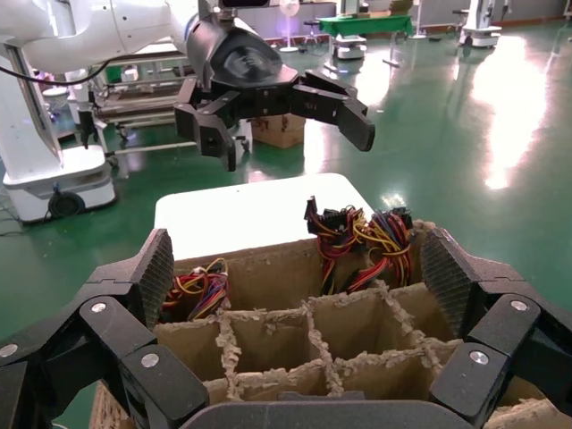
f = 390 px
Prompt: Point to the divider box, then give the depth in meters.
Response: (309, 331), 0.40 metres

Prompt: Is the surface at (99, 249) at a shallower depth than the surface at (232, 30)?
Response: Nope

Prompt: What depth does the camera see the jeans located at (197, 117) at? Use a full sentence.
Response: This photo doesn't show any jeans.

